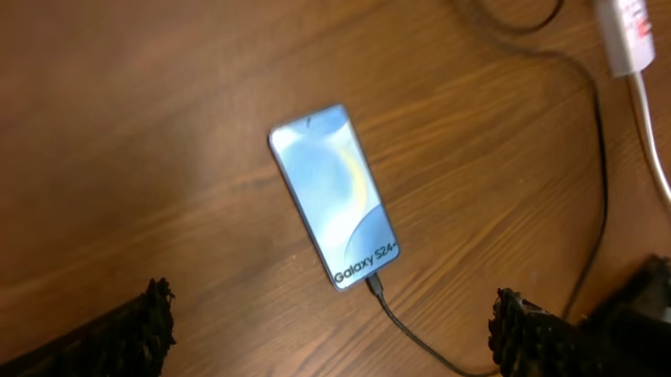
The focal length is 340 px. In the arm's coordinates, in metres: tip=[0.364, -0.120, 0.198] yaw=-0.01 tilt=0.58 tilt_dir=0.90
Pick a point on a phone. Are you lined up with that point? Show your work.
Phone: pixel (316, 147)
Spot straight below the gripper: (244, 225)
Error right in the image ≈ 0.059 m
Error up in the image ≈ 0.067 m
Image right, in the arm's axes = (cos(yaw), sin(yaw)) = (cos(-0.01), sin(-0.01)) = (1.000, -0.010)
Image up, in the arm's axes = (-sin(yaw), cos(yaw)) = (0.010, 1.000)
Move = error right × image right + error up × image up = 0.059 × (1.000, -0.010) + 0.067 × (0.010, 1.000) = (0.060, 0.066) m
New position = tip + move = (0.364, -0.120) + (0.060, 0.066) = (0.424, -0.054) m
Distance to move = √(0.060² + 0.066²) = 0.089 m
Lined up (within 0.02 m)? 0.089 ≥ 0.02, so no
